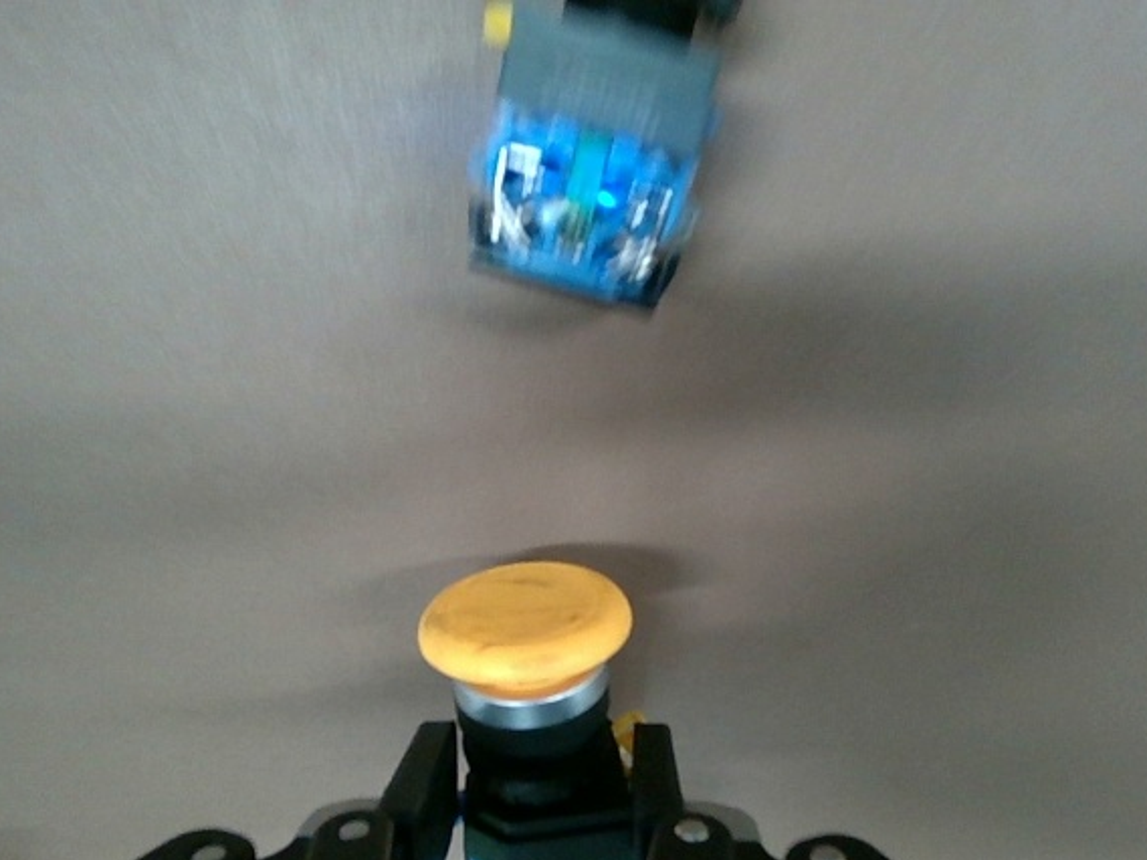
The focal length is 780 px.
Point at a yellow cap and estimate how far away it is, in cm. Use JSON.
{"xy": [522, 630], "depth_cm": 13.9}
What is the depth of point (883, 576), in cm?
17.5
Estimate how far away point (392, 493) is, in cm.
17.1
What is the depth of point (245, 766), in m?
0.20
